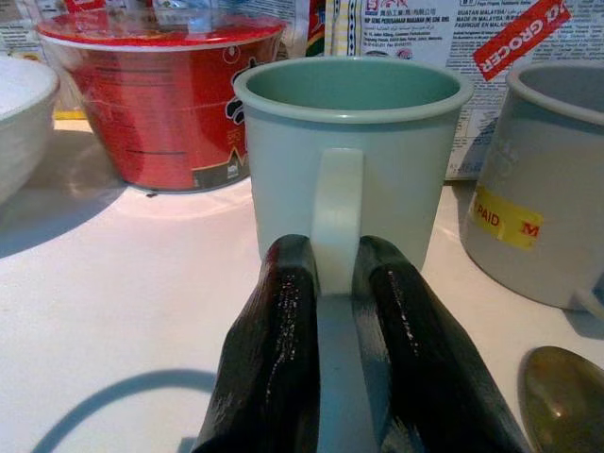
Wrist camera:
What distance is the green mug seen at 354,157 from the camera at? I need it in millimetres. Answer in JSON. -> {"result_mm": 107}
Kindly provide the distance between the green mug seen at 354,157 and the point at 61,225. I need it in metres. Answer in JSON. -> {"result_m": 0.16}
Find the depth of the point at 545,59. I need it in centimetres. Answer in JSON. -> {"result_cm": 17}
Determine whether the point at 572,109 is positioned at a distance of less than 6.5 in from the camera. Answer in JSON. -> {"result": true}
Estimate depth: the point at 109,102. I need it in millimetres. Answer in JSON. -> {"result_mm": 187}
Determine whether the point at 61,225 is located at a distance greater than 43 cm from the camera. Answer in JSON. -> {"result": false}
